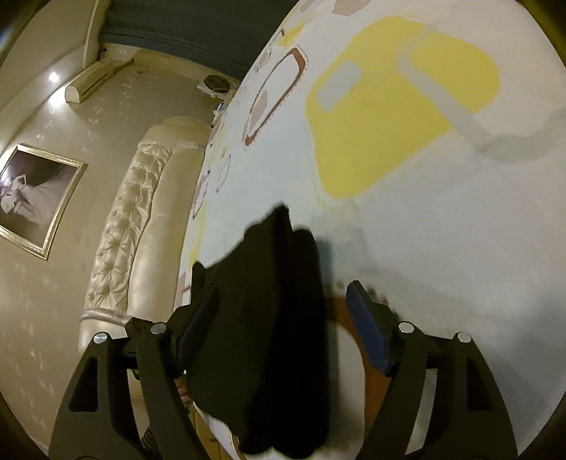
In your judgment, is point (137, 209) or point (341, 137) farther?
point (137, 209)

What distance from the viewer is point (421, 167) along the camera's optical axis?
100mm

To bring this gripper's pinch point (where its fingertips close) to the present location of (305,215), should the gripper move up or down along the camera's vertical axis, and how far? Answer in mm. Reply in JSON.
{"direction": "up", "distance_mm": 47}

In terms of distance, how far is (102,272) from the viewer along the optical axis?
88.2 centimetres

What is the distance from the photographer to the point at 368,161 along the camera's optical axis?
5.44 inches

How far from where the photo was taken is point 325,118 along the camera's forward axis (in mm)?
201

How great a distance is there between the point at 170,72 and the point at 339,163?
335.1cm

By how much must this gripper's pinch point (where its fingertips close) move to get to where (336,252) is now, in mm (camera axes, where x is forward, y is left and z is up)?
(17, -36, 19)

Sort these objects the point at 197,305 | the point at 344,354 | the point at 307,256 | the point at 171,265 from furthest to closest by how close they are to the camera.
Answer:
1. the point at 171,265
2. the point at 307,256
3. the point at 344,354
4. the point at 197,305

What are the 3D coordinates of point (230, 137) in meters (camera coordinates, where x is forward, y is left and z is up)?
(0.726, 0.190, 0.325)

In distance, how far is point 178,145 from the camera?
1.41m

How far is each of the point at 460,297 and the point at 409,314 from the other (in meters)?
0.03

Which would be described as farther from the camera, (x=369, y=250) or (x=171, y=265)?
(x=171, y=265)

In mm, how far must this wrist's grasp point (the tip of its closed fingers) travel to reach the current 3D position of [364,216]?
67

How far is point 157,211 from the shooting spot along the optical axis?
1.16 metres

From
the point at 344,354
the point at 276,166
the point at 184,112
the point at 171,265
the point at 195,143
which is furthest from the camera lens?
the point at 184,112

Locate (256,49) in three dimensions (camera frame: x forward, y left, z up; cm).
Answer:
(196.8, 32.1, 216.5)

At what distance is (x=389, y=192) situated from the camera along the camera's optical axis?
0.386 feet

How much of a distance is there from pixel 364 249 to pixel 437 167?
0.07 meters

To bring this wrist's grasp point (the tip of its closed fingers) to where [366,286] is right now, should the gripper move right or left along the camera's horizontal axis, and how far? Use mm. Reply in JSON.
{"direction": "right", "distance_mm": 48}

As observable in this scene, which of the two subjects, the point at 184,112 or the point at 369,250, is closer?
the point at 369,250

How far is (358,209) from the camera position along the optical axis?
0.452 feet

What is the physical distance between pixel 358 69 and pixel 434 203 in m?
0.17

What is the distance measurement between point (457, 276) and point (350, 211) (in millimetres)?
86

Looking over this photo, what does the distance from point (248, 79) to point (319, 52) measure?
0.87 metres

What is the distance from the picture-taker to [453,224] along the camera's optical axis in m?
0.08

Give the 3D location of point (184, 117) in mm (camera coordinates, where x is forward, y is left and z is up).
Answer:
(1620, 879, 985)
